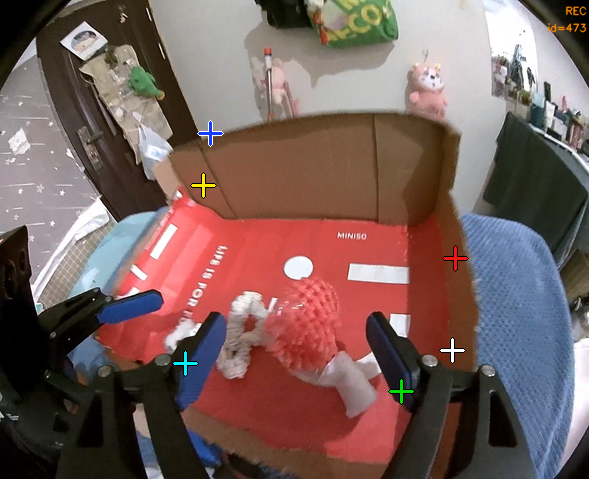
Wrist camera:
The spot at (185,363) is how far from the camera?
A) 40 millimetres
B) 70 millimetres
B
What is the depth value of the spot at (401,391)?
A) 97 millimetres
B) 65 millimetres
B
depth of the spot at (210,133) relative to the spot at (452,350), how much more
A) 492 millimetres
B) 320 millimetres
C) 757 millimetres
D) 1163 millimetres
D
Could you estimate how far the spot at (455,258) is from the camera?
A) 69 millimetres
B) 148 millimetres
B
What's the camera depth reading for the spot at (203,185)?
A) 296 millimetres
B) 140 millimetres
A
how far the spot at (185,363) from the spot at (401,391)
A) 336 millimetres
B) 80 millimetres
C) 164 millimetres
B
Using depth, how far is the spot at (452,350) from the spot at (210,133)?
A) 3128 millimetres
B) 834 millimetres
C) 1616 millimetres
C
